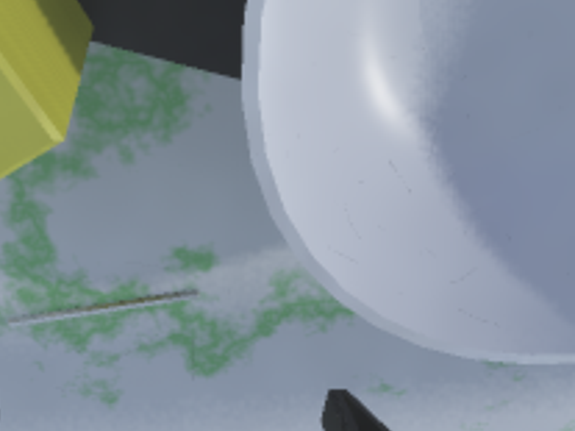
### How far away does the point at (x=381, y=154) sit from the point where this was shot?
7.0 inches

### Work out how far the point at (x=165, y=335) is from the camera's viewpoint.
8.5 inches

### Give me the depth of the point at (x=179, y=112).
7.0 inches

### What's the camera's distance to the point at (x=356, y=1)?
6.4 inches

